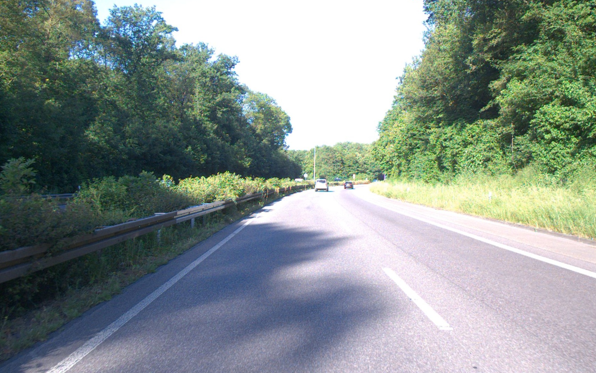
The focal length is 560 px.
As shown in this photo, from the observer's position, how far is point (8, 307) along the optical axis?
20.3 ft

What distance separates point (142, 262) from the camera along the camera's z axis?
32.7 feet

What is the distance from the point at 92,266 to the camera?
323 inches

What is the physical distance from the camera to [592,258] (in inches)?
456

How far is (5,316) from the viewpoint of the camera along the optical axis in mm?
5930

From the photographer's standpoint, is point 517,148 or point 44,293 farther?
point 517,148

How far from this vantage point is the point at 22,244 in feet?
20.3

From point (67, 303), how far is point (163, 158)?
66.1 metres

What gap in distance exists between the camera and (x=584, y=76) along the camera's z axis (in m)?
26.0

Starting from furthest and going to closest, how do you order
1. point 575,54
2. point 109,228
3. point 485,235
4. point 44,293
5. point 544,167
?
1. point 544,167
2. point 575,54
3. point 485,235
4. point 109,228
5. point 44,293

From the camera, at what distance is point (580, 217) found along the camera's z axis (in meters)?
16.5

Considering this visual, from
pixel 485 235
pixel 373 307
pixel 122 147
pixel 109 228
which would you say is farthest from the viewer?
pixel 122 147

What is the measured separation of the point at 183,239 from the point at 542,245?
9037 millimetres

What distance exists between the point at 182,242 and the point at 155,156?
59015 mm

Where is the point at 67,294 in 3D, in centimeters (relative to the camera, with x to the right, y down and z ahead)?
(-313, 140, 768)

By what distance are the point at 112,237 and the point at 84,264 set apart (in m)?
1.25

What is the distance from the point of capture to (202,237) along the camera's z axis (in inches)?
570

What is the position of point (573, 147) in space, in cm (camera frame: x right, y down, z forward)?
(1246, -167, 2490)

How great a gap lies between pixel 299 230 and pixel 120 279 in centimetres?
969

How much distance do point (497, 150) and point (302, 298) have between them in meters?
31.4

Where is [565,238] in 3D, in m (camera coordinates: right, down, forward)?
(7.74, 1.42, 15.93)

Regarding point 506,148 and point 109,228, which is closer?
point 109,228

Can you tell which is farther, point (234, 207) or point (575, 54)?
point (575, 54)
